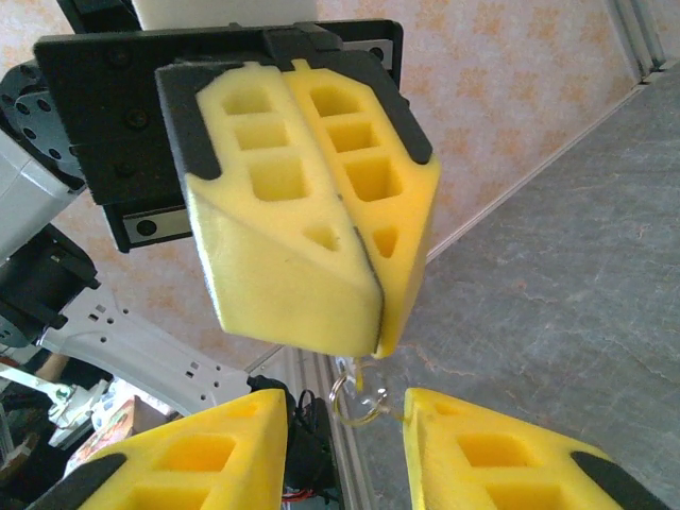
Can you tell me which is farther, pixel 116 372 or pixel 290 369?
pixel 290 369

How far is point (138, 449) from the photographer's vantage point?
66 mm

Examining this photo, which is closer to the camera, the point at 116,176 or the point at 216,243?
the point at 216,243

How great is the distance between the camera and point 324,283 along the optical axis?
6.7 cm

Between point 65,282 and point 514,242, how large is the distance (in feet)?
1.747

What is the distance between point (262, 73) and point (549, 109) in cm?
75.8

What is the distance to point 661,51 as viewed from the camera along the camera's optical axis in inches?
26.52

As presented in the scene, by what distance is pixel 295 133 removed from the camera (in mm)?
82

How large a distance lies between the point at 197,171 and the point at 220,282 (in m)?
0.020

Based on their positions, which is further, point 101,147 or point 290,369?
point 290,369

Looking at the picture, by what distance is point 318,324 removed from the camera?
0.239 feet

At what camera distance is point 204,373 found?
430 millimetres

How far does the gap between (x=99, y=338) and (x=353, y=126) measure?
38.5 centimetres

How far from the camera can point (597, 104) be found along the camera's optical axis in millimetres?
726

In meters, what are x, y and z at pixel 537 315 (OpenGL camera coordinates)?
(0.216, -0.071, -0.464)

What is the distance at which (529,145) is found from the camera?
736 mm

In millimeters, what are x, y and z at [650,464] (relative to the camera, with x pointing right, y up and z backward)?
(226, -157, -304)

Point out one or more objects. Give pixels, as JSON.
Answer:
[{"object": "thin metal ring", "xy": [357, 395]}]
